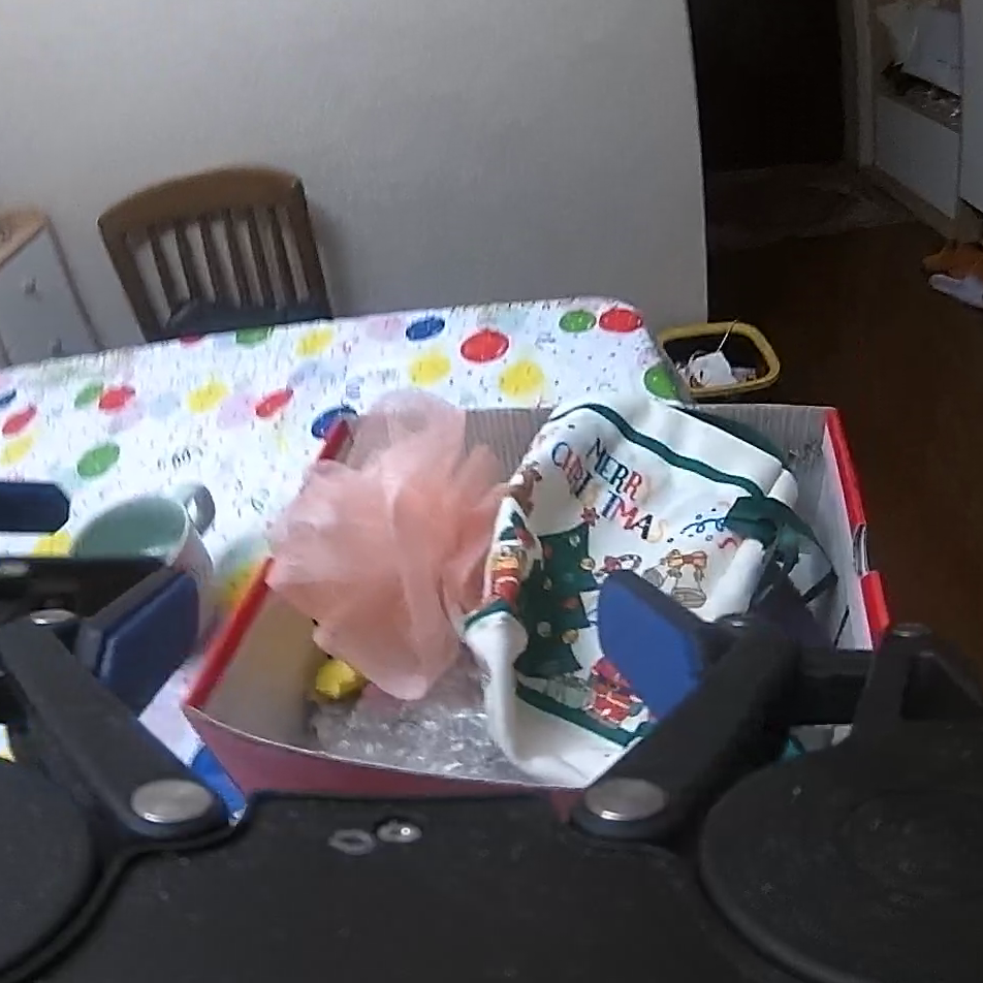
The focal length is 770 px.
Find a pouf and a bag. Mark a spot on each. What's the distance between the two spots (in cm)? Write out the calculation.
Pouf: at (399, 544), depth: about 29.0 cm
Bag: at (584, 555), depth: about 30.4 cm
Gap across the image: about 7.6 cm
Depth gap = 30.4 - 29.0 = 1.4 cm
Total distance = sqrt(gap across the image^2 + depth gap^2) = sqrt(7.6^2 + 1.4^2) = 7.7 cm
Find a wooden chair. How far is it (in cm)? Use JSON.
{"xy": [218, 250], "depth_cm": 138.9}
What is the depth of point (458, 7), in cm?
115.1
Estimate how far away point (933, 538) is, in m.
1.176
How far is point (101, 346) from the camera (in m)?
1.529
